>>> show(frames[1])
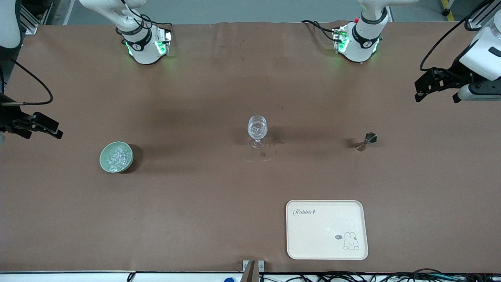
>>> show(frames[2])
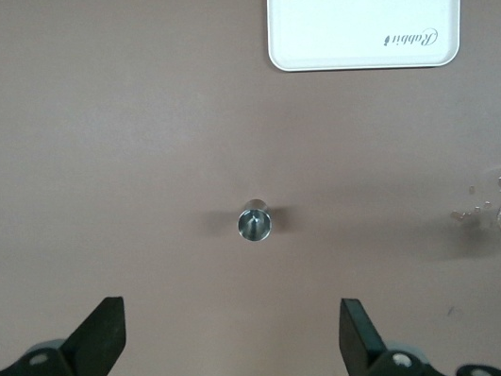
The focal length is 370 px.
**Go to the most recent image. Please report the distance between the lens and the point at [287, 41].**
59.2 cm

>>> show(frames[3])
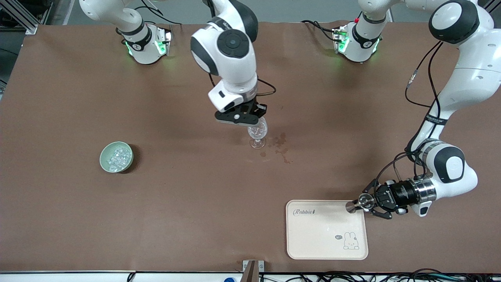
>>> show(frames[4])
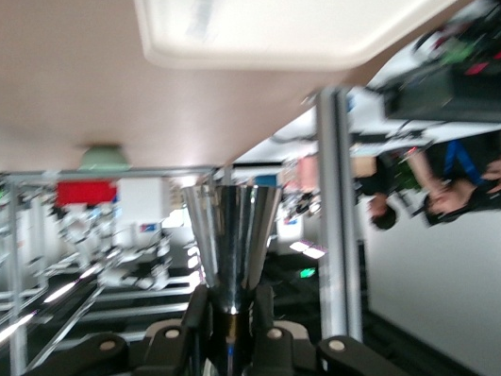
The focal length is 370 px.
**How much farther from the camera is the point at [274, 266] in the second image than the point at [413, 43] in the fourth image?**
26.6 cm

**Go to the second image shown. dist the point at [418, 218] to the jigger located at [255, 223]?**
29.7 cm

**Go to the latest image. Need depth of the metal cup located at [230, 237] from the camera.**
13.4 cm

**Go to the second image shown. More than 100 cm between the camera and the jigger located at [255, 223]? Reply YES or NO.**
NO

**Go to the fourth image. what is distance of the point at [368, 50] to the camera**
36.2 cm

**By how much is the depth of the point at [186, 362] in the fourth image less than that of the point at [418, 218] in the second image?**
51.3 cm

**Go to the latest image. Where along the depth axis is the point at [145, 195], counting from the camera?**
236.1 cm

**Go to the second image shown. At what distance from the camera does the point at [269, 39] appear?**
59.3 cm

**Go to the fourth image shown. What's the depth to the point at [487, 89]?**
43.5 cm

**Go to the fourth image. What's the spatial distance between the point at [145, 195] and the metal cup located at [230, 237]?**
232.6 cm

